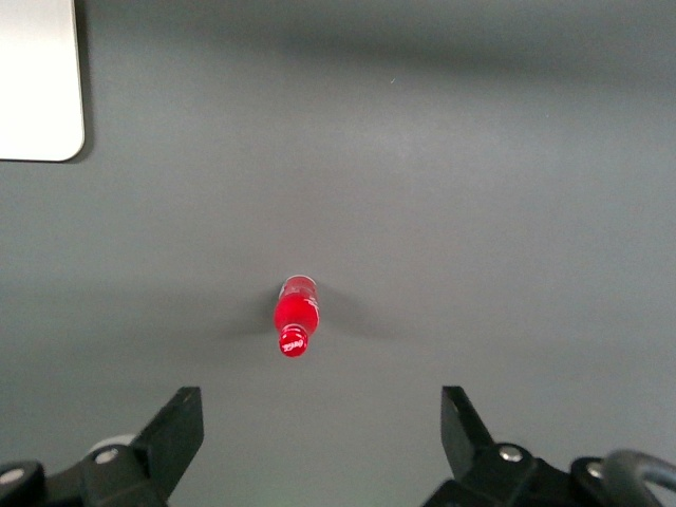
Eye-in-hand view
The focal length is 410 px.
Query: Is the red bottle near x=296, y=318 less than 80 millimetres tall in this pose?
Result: no
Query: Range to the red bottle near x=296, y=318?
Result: 431 millimetres
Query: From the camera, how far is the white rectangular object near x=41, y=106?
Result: 510 millimetres
